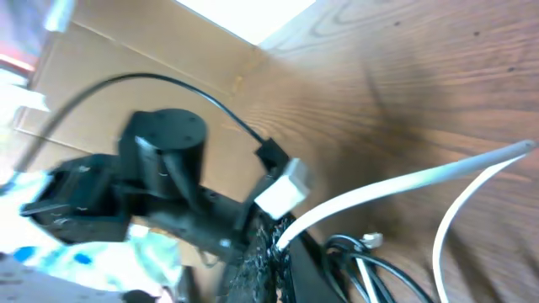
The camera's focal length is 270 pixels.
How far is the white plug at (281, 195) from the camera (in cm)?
22.9
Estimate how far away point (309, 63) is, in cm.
53.9
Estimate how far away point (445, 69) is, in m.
0.258
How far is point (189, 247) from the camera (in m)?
0.799
